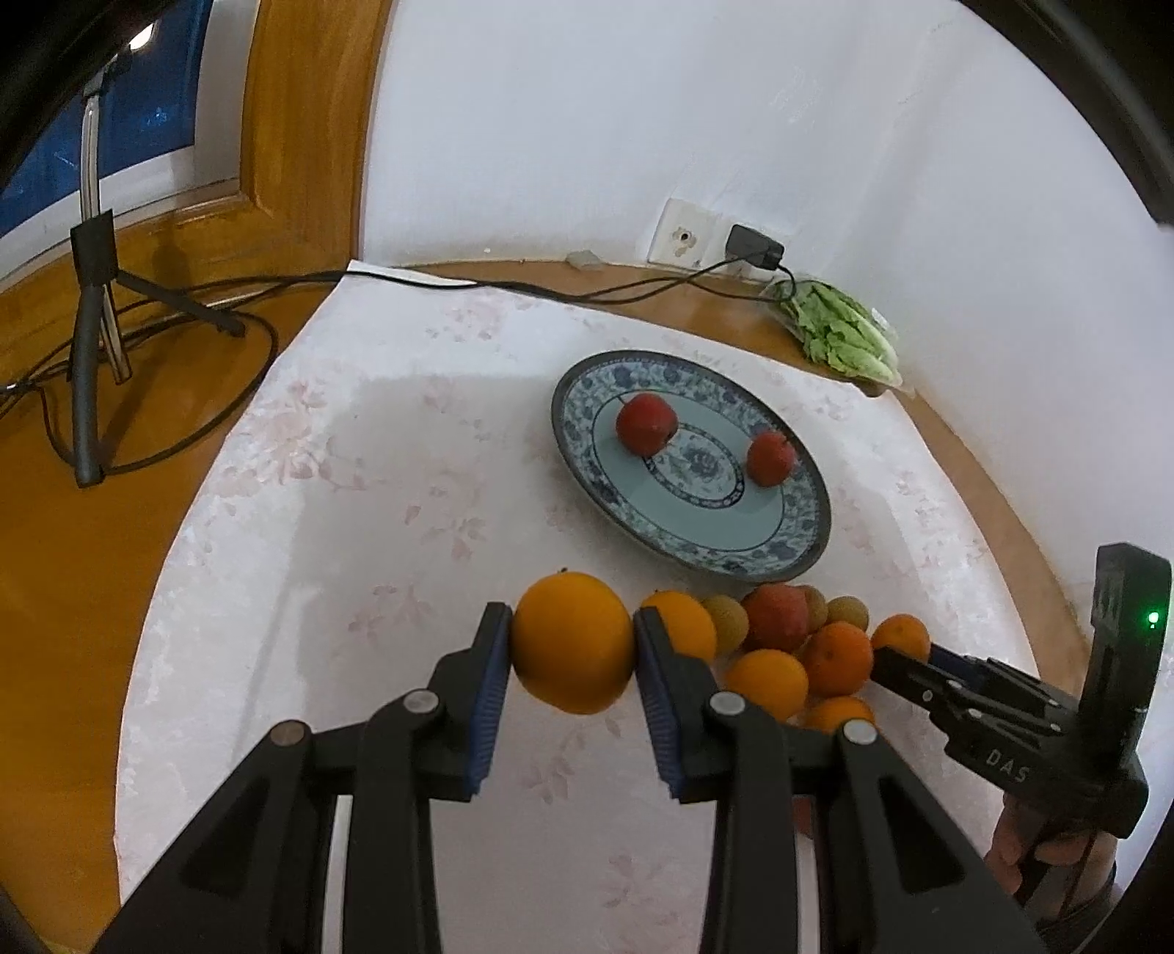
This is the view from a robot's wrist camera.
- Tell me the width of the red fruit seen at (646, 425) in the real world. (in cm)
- 3.2 centimetres
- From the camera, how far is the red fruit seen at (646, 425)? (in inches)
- 8.8 inches
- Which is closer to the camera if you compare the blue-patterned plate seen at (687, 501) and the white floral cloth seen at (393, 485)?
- The white floral cloth
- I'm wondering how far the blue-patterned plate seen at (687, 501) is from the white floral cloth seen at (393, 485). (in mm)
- 145 millimetres
